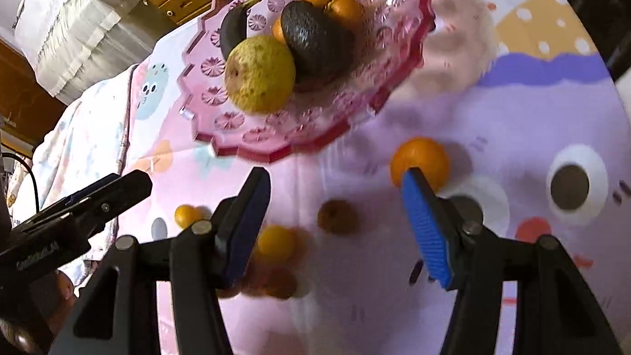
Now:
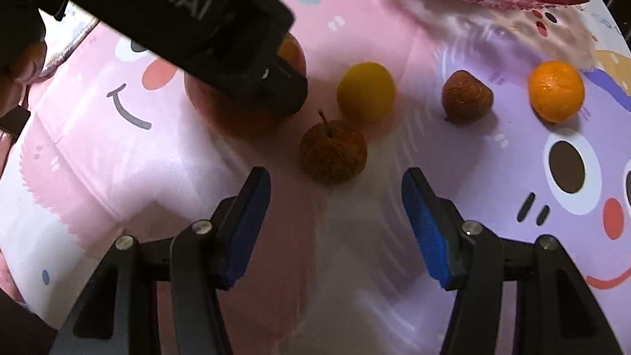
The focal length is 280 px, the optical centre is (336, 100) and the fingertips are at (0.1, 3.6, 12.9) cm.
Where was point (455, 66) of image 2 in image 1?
[332, 178]
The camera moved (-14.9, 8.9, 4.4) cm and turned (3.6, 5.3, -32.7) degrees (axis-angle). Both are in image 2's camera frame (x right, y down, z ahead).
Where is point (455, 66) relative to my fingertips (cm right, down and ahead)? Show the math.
Same point in image 1: (332, 178)
Lens distortion: small
Corrected for the turn = (332, 178) rotated by (-3.6, -5.3, 32.7) degrees = (259, 175)
Disparity in x = 259 - 455 = -196 px
Pixels from centre = 259 - 336 = -77 px
Depth = (focal length * move right - pixels from centre * move ahead) / disparity = (280 * (-14.9) - (-77) * 4.4) / (-196) = (-4172 - (-338.8)) / (-196) = -3833.2 / (-196) = 19.6 cm
Right of the camera ≈ 8.9 cm
Down from the camera ≈ -2.5 cm
From the fingertips = (right, down, depth) - fingertips = (8.9, -2.5, 19.6) - (0.1, 3.6, 12.9) = (8.8, -6.1, 6.7) cm
Would the fingertips close on that exact spot? no
